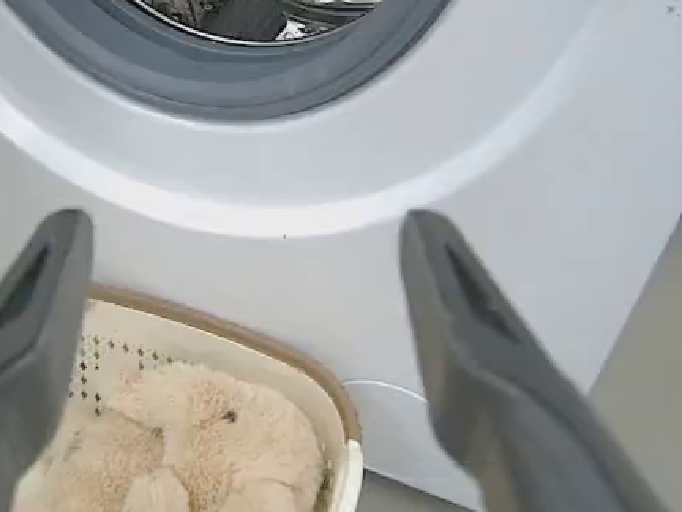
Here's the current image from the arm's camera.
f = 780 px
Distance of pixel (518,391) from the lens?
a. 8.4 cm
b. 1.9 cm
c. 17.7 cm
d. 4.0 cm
a. 8.4 cm

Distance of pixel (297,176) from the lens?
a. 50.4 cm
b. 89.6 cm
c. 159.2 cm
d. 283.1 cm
a. 50.4 cm

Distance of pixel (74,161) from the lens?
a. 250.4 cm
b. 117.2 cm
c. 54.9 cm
c. 54.9 cm

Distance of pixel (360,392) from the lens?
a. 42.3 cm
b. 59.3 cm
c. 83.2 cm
b. 59.3 cm

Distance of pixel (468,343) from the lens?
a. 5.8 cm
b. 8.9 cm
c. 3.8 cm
b. 8.9 cm

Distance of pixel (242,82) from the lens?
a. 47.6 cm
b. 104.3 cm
a. 47.6 cm

